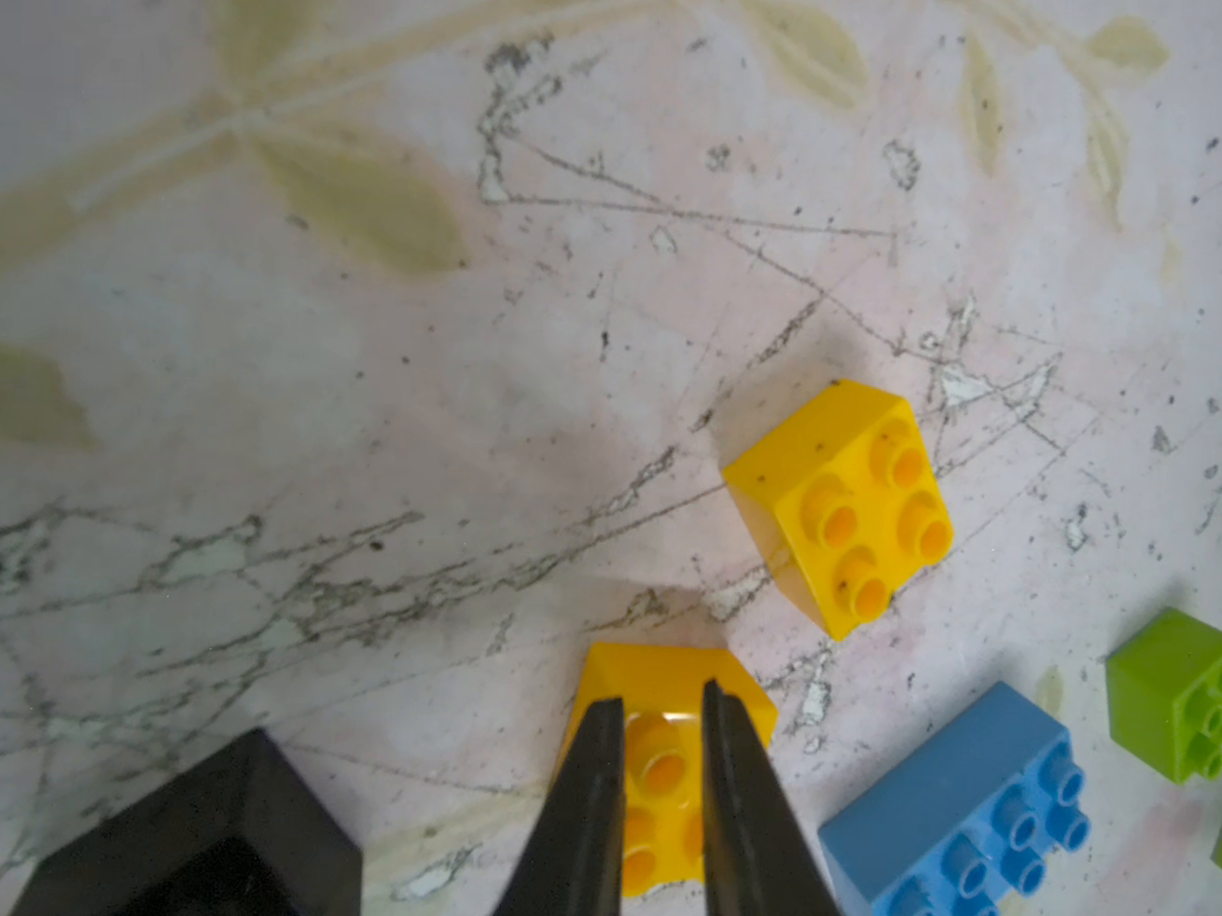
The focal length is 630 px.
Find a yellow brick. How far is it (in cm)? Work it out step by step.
Position in the image: (837, 492)
Edges: (785, 421), (908, 579)
Span in pixels = sqrt((908 - 785)^2 + (579 - 421)^2) = 200 px
Actual span: about 3.6 cm
Depth = focal length * actual span / span in pixels = 630 * 3.6 / 200 = 11.3 cm
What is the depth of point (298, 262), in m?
0.09
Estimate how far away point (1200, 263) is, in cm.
17.0
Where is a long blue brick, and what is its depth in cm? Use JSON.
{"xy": [949, 833], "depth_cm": 14.2}
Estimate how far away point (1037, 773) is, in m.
0.15
